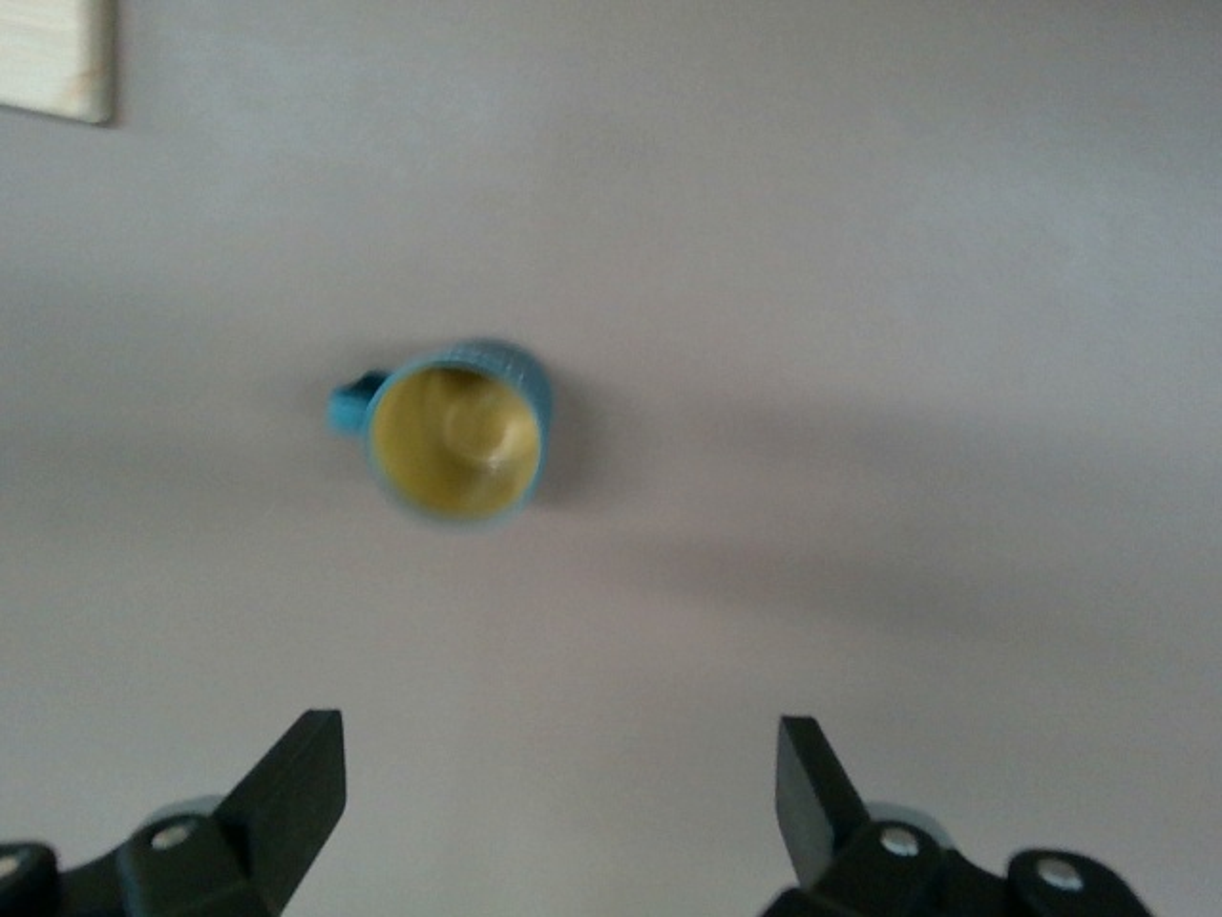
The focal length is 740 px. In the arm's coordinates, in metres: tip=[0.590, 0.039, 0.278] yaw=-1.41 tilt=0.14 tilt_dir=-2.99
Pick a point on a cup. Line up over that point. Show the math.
Cup: pixel (451, 425)
Where the gripper would land: (593, 439)
Error right in the picture ≈ -0.083 m
Error up in the picture ≈ 0.010 m
Picture right, in the arm's axes = (cos(yaw), sin(yaw)) = (cos(-1.41), sin(-1.41)) = (0.160, -0.987)
Picture up, in the arm's axes = (-sin(yaw), cos(yaw)) = (0.987, 0.160)
Move = error right × picture right + error up × picture up = -0.083 × (0.160, -0.987) + 0.010 × (0.987, 0.160) = (-0.003, 0.084) m
Goal = tip + move = (0.590, 0.039) + (-0.003, 0.084) = (0.587, 0.123) m
Distance to move = √((-0.003)² + 0.084²) = 0.084 m
Lined up to begin with (within 0.02 m)? 0.084 ≥ 0.02, so no
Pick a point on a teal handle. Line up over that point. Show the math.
Teal handle: pixel (350, 400)
Where the gripper would land: (593, 439)
Error right in the picture ≈ -0.121 m
Error up in the picture ≈ 0.037 m
Picture right, in the arm's axes = (cos(yaw), sin(yaw)) = (cos(-1.41), sin(-1.41)) = (0.160, -0.987)
Picture up, in the arm's axes = (-sin(yaw), cos(yaw)) = (0.987, 0.160)
Move = error right × picture right + error up × picture up = -0.121 × (0.160, -0.987) + 0.037 × (0.987, 0.160) = (0.017, 0.125) m
Goal = tip + move = (0.590, 0.039) + (0.017, 0.125) = (0.607, 0.164) m
Distance to move = √(0.017² + 0.125²) = 0.126 m
Lined up to begin with (within 0.02 m)? 0.126 ≥ 0.02, so no
